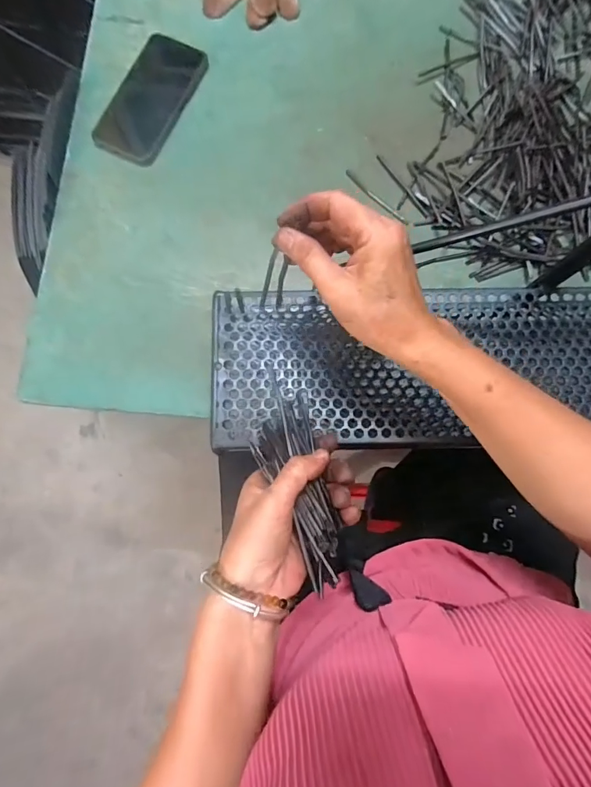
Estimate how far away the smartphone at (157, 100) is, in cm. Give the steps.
Edge pixels: (183, 43), (116, 156)
Real size across the view ≈ 15.8 cm
Apparent size = √((183 - 116)² + (156 - 43)²) = 131 px
Focal length ≈ 430 px
Depth = focal length · real size / apparent size = 430 · 15.8 / 131 = 51.9 cm
